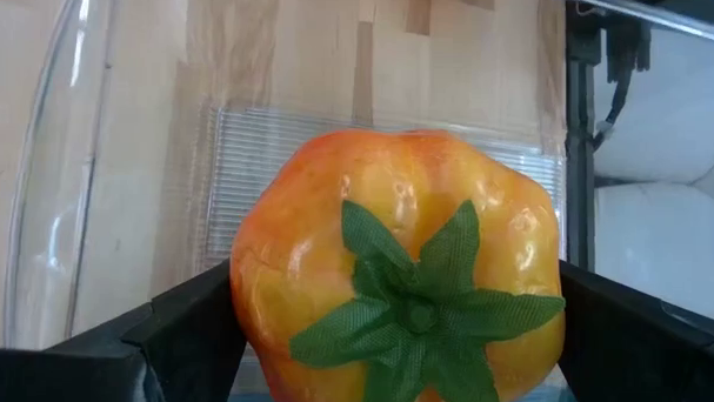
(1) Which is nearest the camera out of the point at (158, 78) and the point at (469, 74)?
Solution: the point at (158, 78)
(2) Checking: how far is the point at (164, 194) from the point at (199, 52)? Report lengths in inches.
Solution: approx. 2.9 in
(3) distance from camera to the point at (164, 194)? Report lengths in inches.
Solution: approx. 7.0 in
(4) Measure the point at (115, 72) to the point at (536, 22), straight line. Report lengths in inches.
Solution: approx. 9.7 in
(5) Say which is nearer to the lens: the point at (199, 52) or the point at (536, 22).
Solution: the point at (199, 52)
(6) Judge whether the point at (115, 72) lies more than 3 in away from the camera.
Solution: yes
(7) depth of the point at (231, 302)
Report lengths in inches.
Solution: approx. 3.4 in
